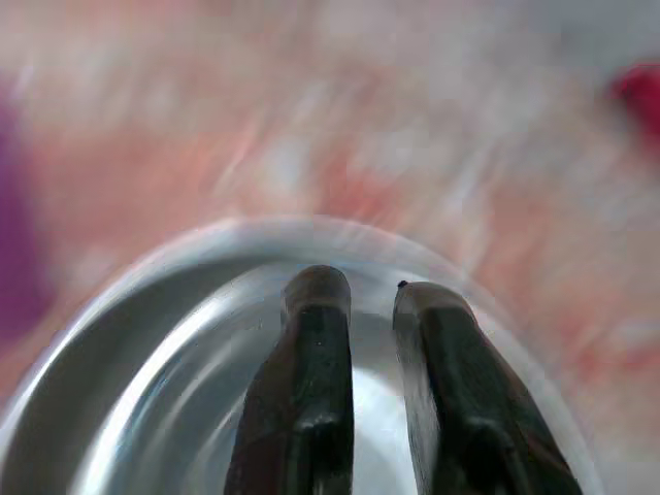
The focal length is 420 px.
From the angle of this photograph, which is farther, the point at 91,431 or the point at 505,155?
the point at 505,155

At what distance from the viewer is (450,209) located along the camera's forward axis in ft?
0.906

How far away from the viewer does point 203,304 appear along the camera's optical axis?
0.564 ft

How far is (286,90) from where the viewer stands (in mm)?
305

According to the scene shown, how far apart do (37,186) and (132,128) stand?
0.063 meters

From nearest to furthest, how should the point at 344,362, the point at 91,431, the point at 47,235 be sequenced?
the point at 344,362
the point at 91,431
the point at 47,235

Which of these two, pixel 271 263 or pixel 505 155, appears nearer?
pixel 271 263

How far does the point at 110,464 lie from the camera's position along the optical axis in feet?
0.444

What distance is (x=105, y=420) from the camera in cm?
13.9

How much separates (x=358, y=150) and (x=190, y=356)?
0.181 meters

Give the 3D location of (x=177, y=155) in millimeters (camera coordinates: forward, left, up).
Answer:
(238, 90, 54)

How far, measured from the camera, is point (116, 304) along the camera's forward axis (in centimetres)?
14.5

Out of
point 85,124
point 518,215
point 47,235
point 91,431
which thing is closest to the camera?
point 91,431

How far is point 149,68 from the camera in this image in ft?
0.910

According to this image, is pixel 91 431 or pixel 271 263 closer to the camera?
pixel 91 431

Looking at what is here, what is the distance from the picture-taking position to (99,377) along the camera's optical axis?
0.456ft

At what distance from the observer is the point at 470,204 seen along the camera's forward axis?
28.5 centimetres

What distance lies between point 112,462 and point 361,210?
0.570 feet

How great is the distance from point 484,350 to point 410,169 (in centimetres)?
23.3

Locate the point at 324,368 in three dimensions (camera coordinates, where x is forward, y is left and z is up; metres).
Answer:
(0.064, 0.001, -0.019)

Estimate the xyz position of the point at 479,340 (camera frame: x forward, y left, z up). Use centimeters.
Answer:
(7.2, -2.5, -1.6)

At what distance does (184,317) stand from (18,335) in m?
0.060

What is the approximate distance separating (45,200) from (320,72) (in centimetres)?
22.0
